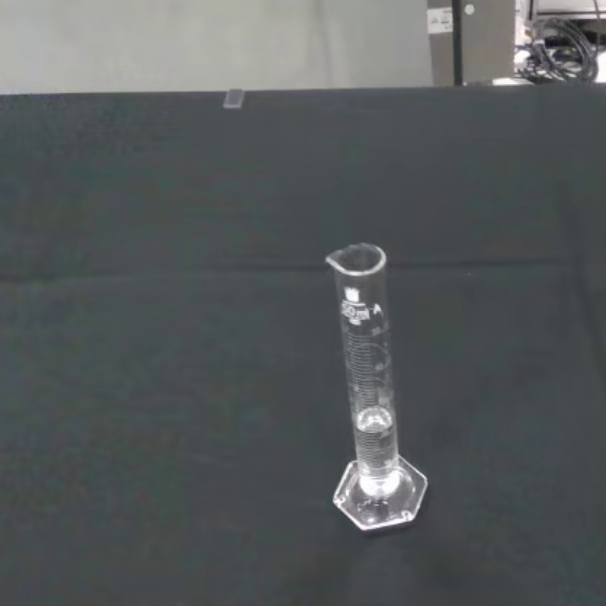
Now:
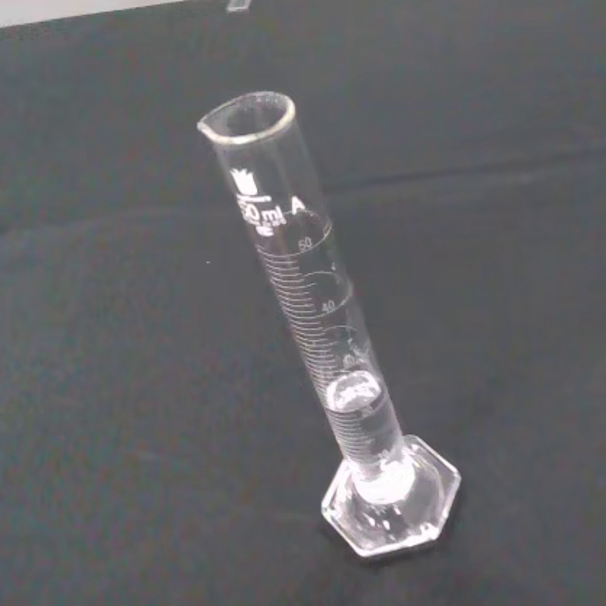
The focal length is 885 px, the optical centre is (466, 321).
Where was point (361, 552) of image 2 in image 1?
[361, 527]
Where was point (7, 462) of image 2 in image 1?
[89, 456]
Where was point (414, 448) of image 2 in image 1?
[395, 462]
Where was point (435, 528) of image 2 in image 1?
[411, 513]
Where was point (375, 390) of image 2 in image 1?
[387, 419]
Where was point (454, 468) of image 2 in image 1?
[423, 476]
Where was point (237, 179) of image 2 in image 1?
[347, 293]
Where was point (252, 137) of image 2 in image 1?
[360, 272]
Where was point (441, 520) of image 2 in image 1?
[415, 509]
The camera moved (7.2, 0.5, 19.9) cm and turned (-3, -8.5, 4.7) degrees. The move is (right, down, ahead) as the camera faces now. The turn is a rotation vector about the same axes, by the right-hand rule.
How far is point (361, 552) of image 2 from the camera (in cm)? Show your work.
In image 1: (361, 527)
Lens distortion: small
Without the rotation = (361, 527) rotated by (3, 8.5, -4.7) degrees = (508, 480)
Parallax in x = 508 − 361 = 147 px
Pixels from centre = 508 − 466 = 42 px
Depth = (focal length × move right − pixels from centre × move ahead) ÷ parallax = (885 × 7.2 − 42 × 19.9) ÷ 147 = (6372 − 835.8) ÷ 147 = 5536.2 ÷ 147 = 37.7 cm
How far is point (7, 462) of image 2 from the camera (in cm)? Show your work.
In image 1: (89, 456)
Lens distortion: too large to triangulate
Estimated depth ≈ 45.1 cm
